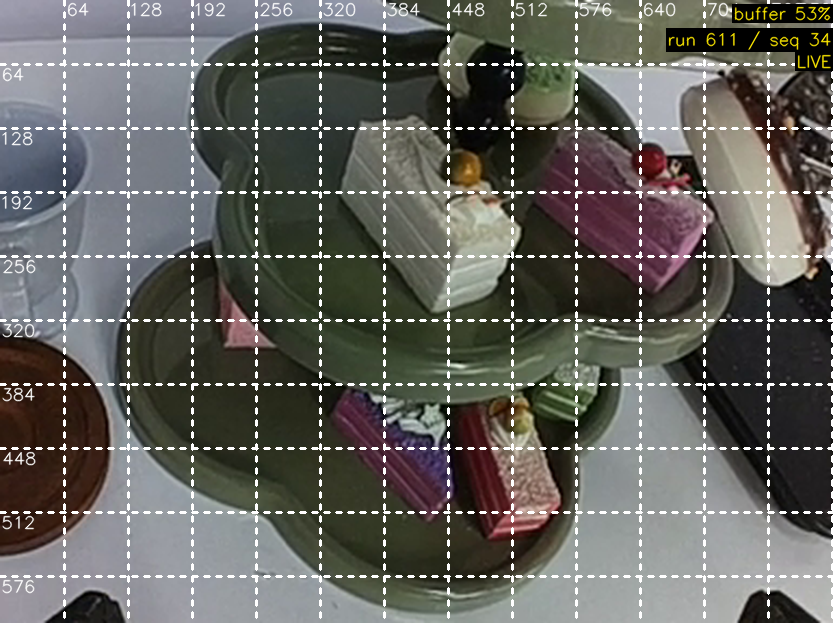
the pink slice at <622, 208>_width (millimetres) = 70
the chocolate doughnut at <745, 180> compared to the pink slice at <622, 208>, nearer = chocolate doughnut
